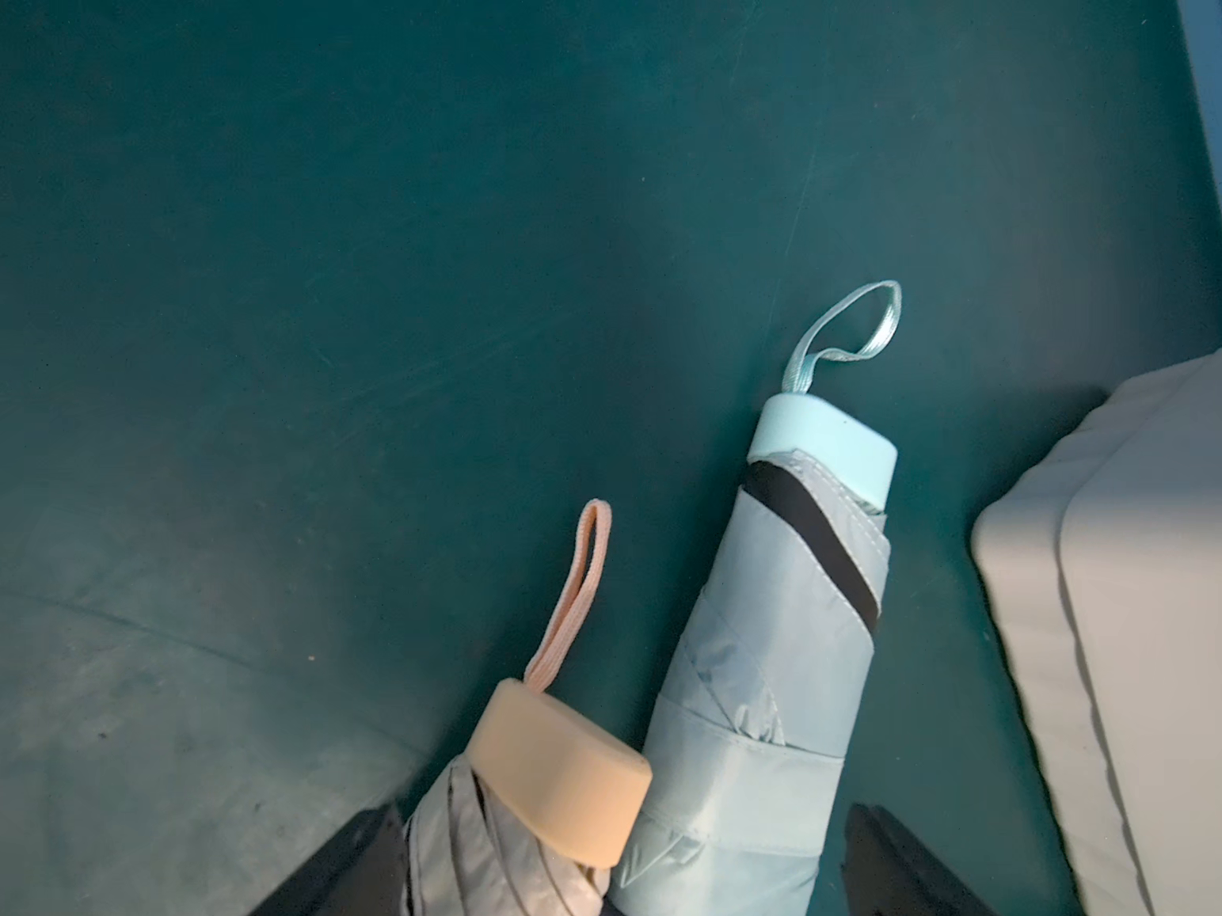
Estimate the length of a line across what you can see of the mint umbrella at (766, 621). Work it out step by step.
Actual size ≈ 5.9 cm
Edge pixels: (695, 602), (873, 651)
Apparent size = √((873 - 695)² + (651 - 602)²) = 185 px
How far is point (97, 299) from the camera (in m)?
0.117
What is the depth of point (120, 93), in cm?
11.8
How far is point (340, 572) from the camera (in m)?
0.137
